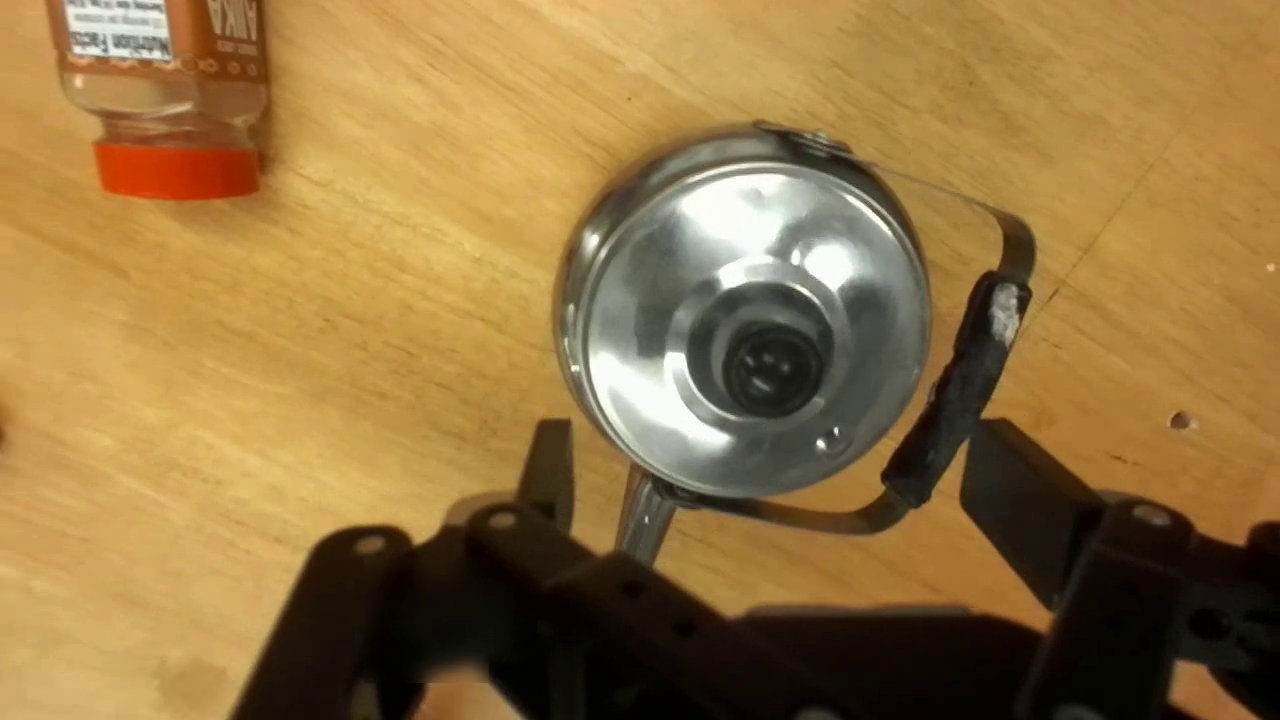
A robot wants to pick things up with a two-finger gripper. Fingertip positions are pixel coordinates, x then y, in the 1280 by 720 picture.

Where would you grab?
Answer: [[874, 480], [974, 234]]

